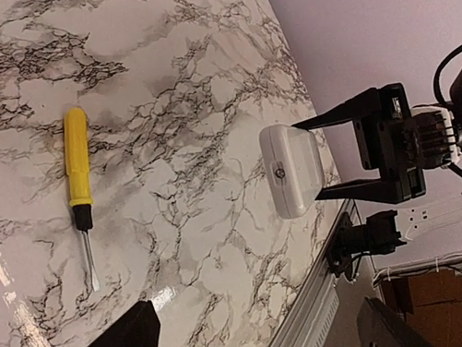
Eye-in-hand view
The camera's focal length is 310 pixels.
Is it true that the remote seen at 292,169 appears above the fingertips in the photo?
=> Yes.
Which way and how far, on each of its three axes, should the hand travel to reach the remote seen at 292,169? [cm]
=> 1.9 centimetres to the right; 1.3 centimetres up; 8.5 centimetres forward.
